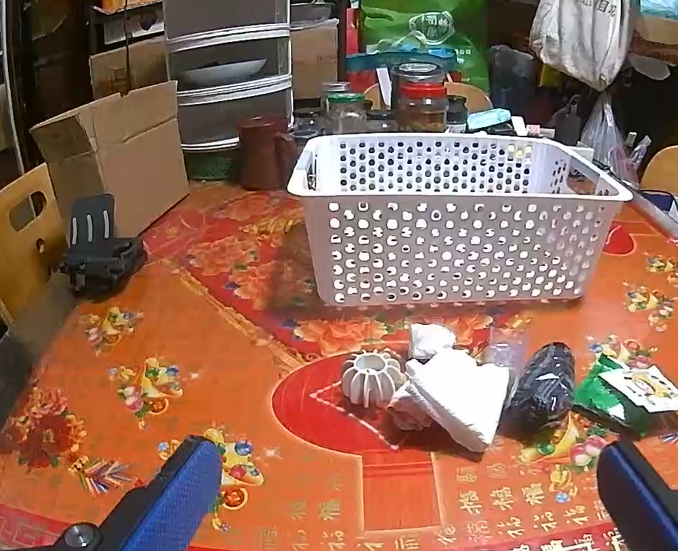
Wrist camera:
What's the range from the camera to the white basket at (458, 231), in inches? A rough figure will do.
Around 14 in.
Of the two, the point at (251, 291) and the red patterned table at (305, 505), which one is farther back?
The point at (251, 291).
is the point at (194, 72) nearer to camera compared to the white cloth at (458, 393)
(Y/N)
N.
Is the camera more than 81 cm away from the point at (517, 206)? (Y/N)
N.
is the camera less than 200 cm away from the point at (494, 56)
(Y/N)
Y.
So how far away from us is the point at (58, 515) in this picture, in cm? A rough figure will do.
Around 23 cm.
